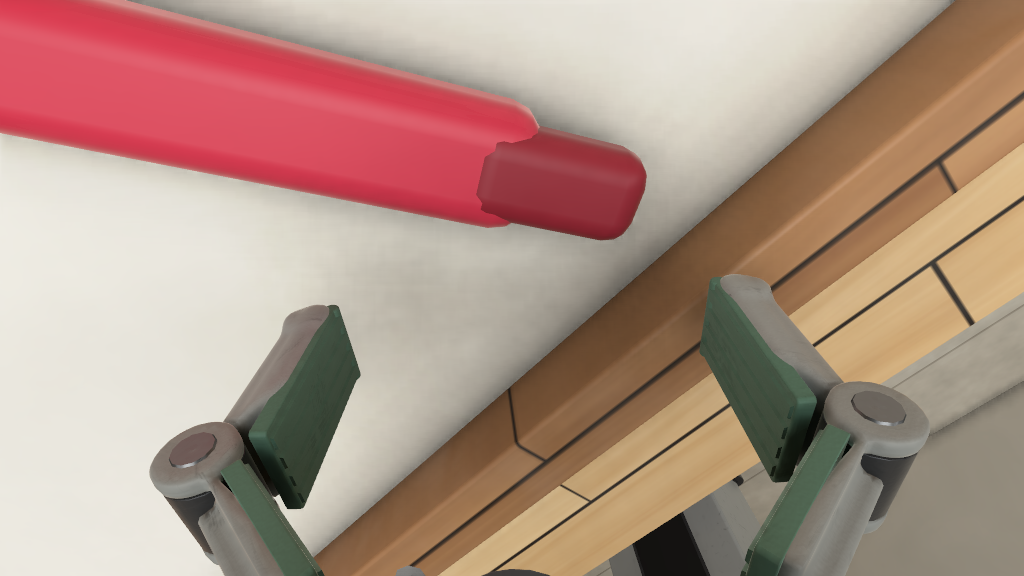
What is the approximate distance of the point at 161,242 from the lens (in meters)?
0.154

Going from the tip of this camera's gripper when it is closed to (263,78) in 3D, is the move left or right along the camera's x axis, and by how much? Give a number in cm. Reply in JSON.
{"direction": "left", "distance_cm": 5.8}

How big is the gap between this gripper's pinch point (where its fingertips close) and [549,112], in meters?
0.063

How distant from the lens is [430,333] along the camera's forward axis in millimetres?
182

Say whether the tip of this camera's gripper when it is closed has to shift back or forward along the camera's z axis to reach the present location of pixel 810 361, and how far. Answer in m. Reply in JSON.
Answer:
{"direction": "back", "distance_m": 0.038}

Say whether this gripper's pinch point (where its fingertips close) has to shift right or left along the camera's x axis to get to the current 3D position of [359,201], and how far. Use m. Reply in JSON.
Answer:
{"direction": "left", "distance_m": 0.043}

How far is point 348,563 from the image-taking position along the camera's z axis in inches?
8.47

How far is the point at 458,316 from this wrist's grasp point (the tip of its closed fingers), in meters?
0.049

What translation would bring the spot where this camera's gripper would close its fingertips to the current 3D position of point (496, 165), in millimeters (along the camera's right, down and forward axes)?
(-7, -41, -12)

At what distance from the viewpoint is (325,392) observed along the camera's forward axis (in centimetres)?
12.1

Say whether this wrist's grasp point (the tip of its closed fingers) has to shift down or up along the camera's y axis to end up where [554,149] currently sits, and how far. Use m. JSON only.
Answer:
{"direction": "up", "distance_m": 0.045}

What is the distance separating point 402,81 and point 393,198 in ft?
0.092

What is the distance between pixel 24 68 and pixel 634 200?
0.139 meters

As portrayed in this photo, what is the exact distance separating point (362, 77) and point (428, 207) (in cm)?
3.4

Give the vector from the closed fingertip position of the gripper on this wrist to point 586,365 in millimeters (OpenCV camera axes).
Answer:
(22, 16, 34)

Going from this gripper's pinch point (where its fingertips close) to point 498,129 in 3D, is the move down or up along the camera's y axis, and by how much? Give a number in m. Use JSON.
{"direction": "up", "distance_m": 0.049}

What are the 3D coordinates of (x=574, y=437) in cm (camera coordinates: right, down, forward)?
(2.2, 5.3, 17.5)

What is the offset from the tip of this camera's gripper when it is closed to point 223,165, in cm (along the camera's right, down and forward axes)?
(-7.2, -4.0, -1.7)

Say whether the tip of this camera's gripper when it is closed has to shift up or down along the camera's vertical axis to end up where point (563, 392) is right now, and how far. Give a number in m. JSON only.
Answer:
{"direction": "down", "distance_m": 0.025}

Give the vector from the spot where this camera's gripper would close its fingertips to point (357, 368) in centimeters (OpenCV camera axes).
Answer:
(-4.7, 1.2, 0.4)
